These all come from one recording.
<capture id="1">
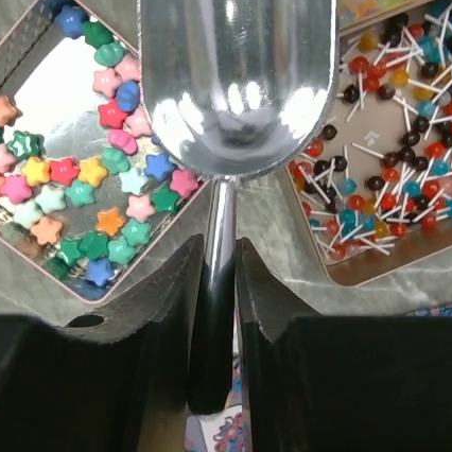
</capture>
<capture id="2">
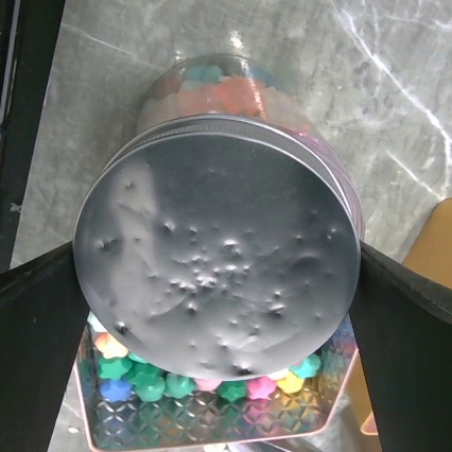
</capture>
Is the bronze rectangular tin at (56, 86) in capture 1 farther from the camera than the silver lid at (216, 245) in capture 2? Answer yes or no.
yes
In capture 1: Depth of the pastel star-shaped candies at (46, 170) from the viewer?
approximately 13.1 inches
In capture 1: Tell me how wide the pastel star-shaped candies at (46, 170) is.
approximately 0.9 inches
